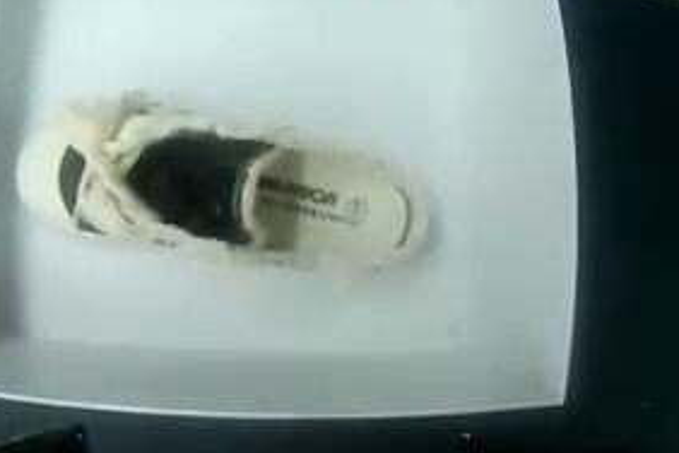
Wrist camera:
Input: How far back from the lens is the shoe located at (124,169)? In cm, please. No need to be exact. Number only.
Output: 28
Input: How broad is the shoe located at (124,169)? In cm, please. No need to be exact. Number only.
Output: 7
